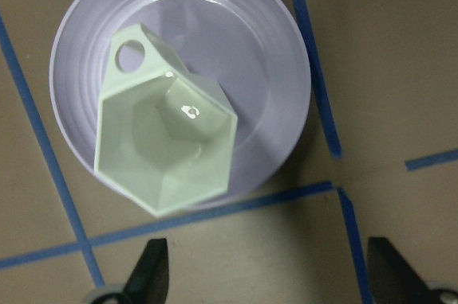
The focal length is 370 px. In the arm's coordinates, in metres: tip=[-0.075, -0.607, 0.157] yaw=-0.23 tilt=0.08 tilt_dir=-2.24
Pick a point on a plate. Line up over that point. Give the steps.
Plate: pixel (280, 58)
Where the gripper would land: (262, 149)
Error right in the picture: about 0.015 m
Error up in the picture: about 0.076 m
Picture right, in the arm's axes = (cos(yaw), sin(yaw)) = (cos(-0.23), sin(-0.23)) = (0.974, -0.228)
Picture up, in the arm's axes = (-sin(yaw), cos(yaw)) = (0.228, 0.974)
Move = error right * picture right + error up * picture up = 0.015 * (0.974, -0.228) + 0.076 * (0.228, 0.974) = (0.032, 0.071) m
Goal = tip + move = (-0.075, -0.607) + (0.032, 0.071) = (-0.043, -0.536) m
Length of the move = sqrt(0.032^2 + 0.071^2) = 0.078 m
Already lined up (within 0.02 m)? 0.078 >= 0.02, so no
